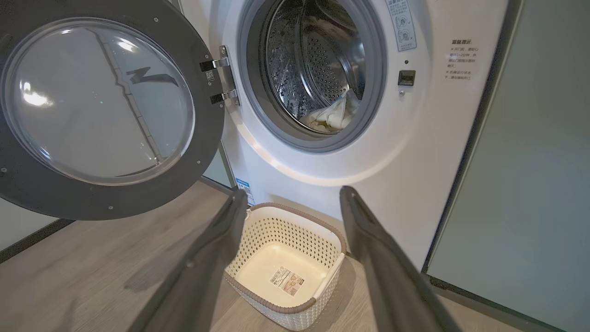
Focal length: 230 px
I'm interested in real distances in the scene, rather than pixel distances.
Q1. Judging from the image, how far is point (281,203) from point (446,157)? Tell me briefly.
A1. They're about 0.458 m apart.

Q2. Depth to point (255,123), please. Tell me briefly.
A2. It's roughly 0.576 m from the lens.

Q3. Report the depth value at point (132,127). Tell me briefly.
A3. The depth is 0.430 m.

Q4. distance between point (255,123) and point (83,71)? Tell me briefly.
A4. Close to 0.337 m.

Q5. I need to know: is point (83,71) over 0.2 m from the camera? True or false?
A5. true

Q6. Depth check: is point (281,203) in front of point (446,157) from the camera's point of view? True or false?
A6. false

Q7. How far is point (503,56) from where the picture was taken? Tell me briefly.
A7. Roughly 0.233 m from the viewpoint.

